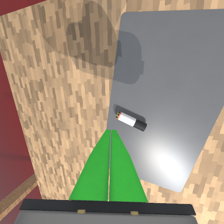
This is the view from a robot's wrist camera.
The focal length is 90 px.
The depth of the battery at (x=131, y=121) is eight inches.
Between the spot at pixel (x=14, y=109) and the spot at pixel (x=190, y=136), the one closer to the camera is the spot at pixel (x=190, y=136).
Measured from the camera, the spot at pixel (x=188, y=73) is six inches away.
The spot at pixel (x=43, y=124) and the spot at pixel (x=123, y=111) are ten inches apart.
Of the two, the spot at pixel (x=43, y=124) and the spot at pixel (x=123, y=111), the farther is the spot at pixel (x=43, y=124).
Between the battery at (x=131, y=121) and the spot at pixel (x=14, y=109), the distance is seventy-three inches.
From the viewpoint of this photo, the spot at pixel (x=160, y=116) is eight inches away.
